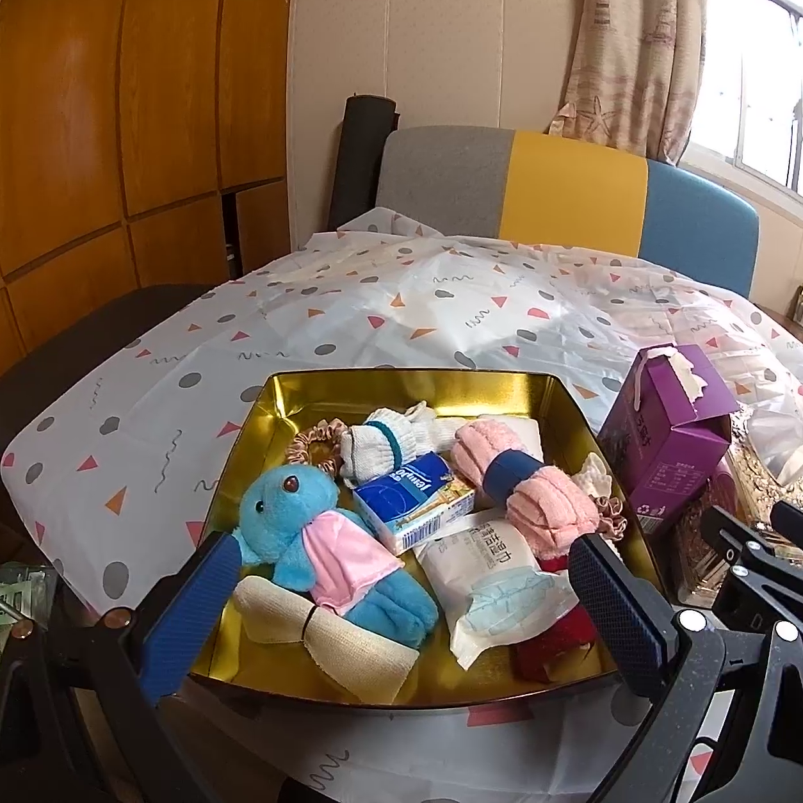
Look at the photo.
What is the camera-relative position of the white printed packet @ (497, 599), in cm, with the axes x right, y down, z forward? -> [5.0, 9.7, 19.1]
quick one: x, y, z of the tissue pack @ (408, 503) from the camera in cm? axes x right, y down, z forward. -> [0.4, 5.8, 26.4]
